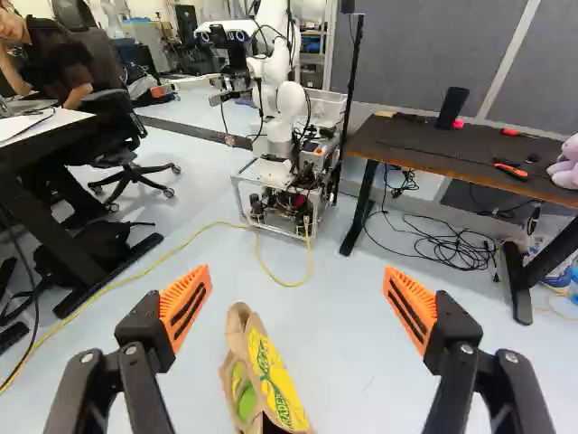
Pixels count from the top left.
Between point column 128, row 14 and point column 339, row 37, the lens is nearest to point column 339, row 37.
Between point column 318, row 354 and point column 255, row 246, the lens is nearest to point column 318, row 354.
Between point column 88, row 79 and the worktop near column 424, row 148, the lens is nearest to the worktop near column 424, row 148.
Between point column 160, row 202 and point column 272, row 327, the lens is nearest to point column 272, row 327.
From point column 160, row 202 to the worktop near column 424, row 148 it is 70 inches.
